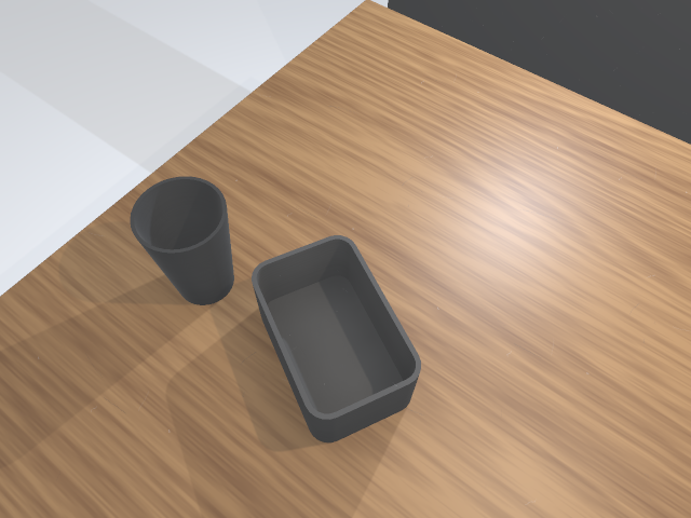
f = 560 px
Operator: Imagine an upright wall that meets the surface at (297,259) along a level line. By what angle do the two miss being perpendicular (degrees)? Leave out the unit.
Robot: 89
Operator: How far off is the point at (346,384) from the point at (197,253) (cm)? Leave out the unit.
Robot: 16.4
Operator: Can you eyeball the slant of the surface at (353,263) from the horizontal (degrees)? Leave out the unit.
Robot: 90
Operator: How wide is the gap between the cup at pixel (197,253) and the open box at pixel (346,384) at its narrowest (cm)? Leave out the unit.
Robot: 2.9
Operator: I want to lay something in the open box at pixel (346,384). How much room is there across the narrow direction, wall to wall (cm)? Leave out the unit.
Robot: 8.4
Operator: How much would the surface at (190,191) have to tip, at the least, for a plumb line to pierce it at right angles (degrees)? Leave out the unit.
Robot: 84
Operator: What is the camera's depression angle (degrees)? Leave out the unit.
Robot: 58
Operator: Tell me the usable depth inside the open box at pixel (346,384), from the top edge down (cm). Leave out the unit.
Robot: 6.1
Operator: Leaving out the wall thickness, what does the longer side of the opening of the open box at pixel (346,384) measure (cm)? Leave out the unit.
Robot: 13.5
